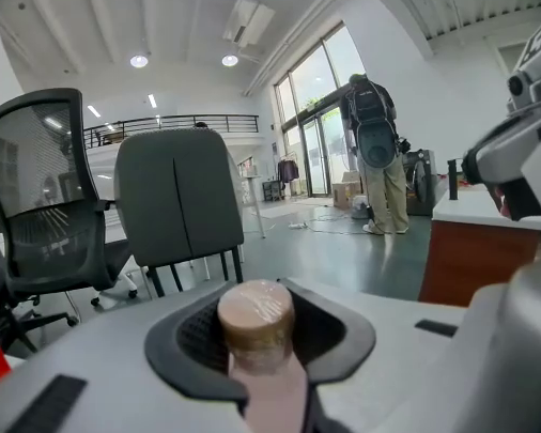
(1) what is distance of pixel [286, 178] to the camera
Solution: around 17.9 ft
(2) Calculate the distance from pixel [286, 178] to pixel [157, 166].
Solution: around 17.4 ft
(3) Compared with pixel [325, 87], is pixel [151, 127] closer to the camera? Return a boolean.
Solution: false
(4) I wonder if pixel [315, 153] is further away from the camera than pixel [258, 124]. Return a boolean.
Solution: false
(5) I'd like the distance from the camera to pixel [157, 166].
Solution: around 1.2 ft
